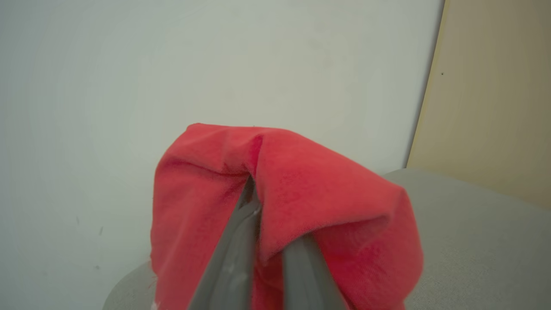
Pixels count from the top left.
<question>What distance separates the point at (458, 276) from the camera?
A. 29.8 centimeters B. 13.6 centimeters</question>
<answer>A</answer>
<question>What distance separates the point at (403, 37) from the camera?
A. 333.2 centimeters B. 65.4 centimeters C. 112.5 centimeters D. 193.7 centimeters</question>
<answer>B</answer>
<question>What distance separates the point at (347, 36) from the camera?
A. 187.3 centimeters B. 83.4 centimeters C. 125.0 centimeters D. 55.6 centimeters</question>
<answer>D</answer>
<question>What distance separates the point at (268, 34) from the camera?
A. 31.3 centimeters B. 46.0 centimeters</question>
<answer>B</answer>
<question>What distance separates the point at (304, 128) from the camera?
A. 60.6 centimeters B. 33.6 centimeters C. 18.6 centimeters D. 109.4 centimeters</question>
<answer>A</answer>
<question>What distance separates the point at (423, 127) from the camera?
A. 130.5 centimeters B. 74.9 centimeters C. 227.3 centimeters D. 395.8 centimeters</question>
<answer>B</answer>
